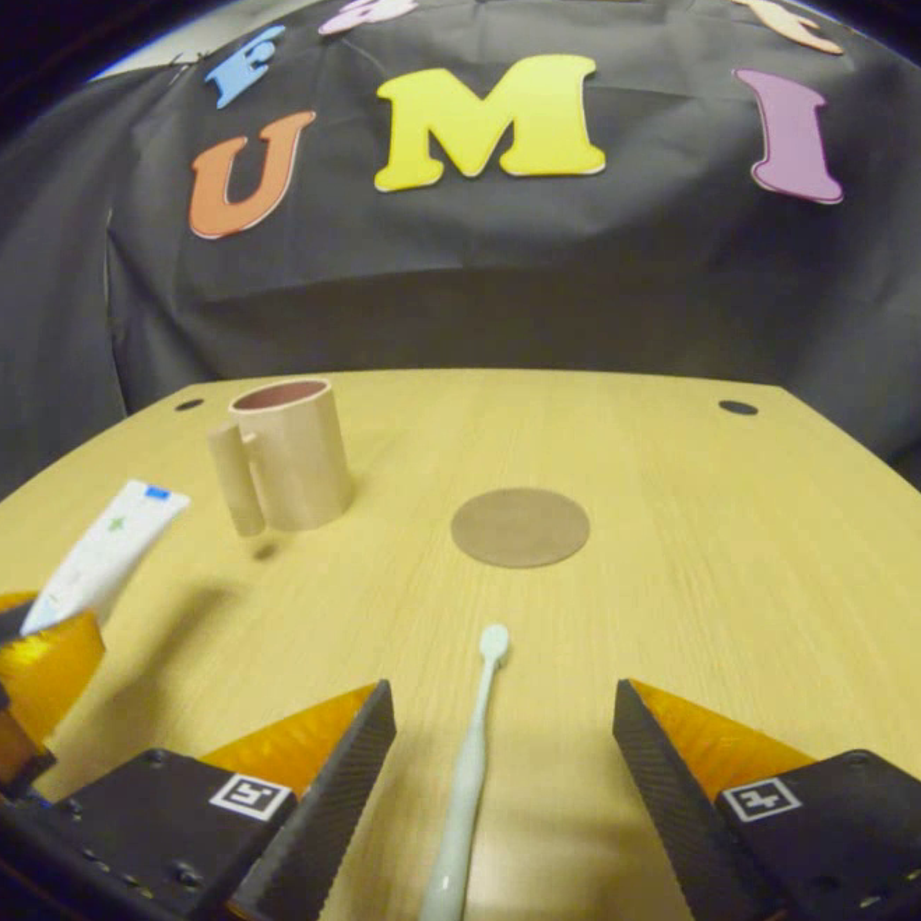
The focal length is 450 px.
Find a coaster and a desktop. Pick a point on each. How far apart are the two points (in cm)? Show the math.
Coaster: at (520, 526), depth: about 31.4 cm
Desktop: at (801, 568), depth: about 25.9 cm
Difference across the image: about 19.7 cm
Depth difference = 31.4 - 25.9 = 5.5 cm
Straight-line distance = sqrt(difference across the image^2 + depth difference^2) = sqrt(19.7^2 + 5.5^2) = 20.5 cm
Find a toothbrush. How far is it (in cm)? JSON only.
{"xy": [467, 784], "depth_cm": 14.4}
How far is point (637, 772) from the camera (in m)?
0.110
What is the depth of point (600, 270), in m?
0.568
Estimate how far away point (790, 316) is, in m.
0.539
